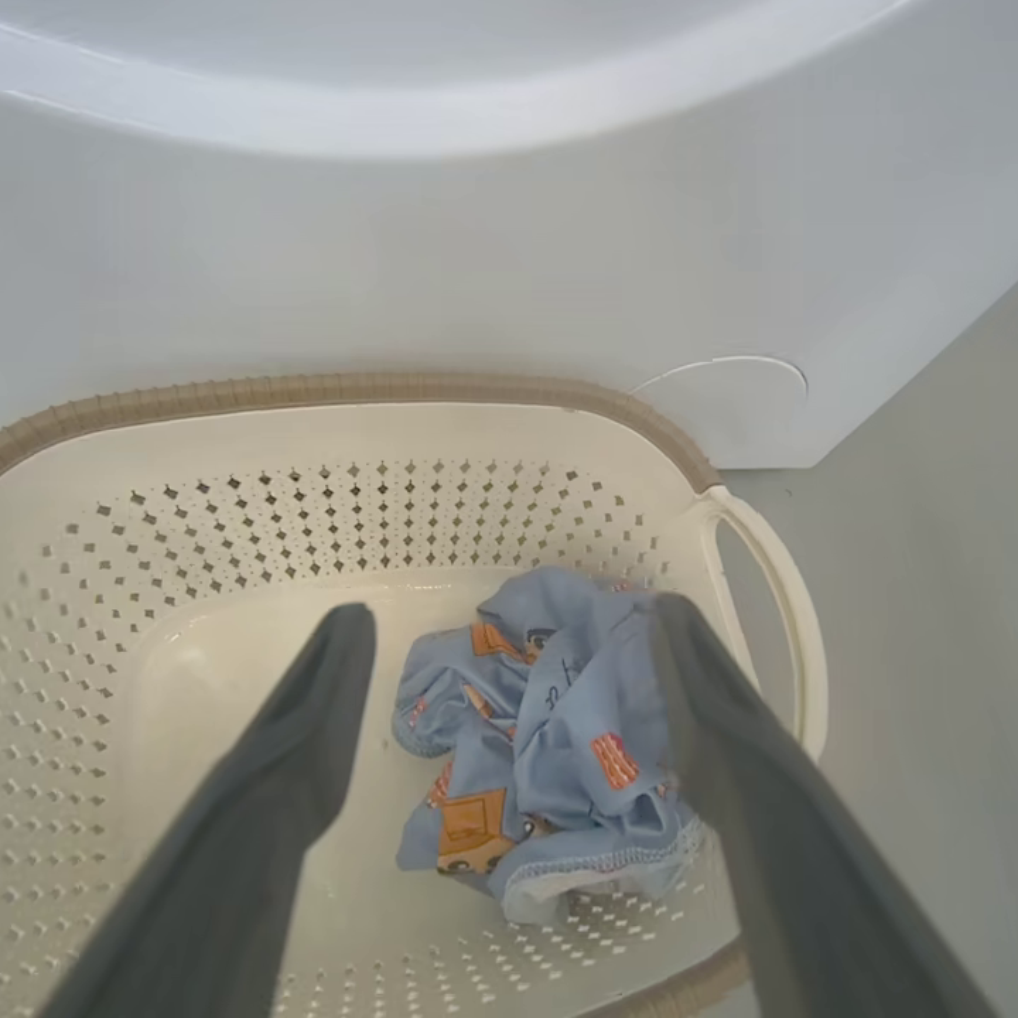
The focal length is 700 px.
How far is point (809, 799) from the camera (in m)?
0.069
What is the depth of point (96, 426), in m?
0.250
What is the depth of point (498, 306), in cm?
27.6
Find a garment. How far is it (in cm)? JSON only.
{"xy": [547, 737], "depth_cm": 26.8}
